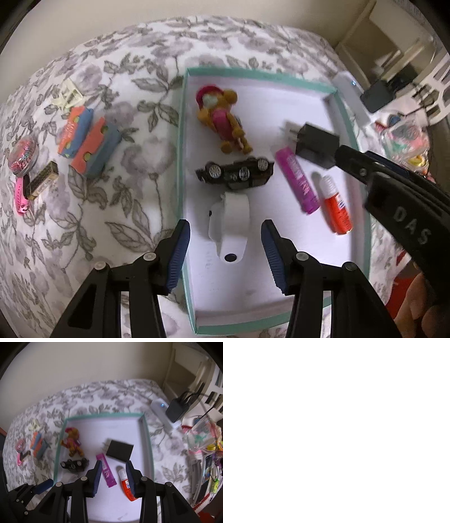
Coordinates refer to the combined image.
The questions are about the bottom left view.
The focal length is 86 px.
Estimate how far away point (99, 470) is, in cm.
10.1
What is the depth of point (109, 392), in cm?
29.8
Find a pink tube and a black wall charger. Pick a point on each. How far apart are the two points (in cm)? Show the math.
Pink tube: at (106, 470), depth ≈ 17.8 cm
Black wall charger: at (120, 452), depth ≈ 17.6 cm
Gap across the image ≈ 4.9 cm
Depth gap = 17.8 − 17.6 = 0.2 cm
Straight-line distance = √(gap across the image² + depth gap²) = √(4.9² + 0.2²) = 4.9 cm
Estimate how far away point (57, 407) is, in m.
0.29
